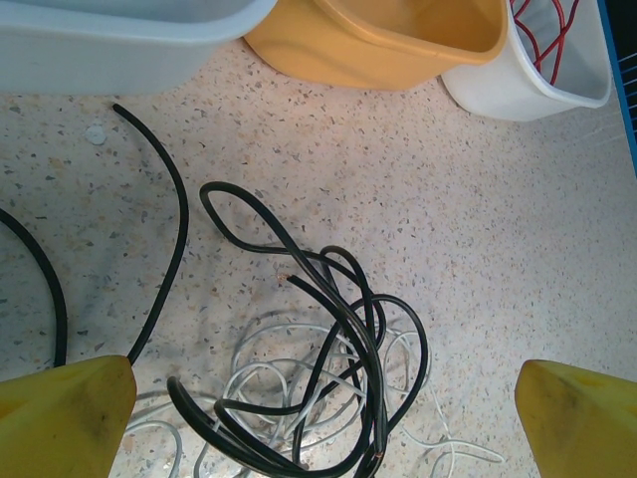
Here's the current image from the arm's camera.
Carrying the orange bin located at [361, 44] to the white plastic tub located at [81, 47] means a horizontal move to the left in the frame.
the depth move for the orange bin located at [361, 44] to reach the white plastic tub located at [81, 47], relative to the camera, is closer
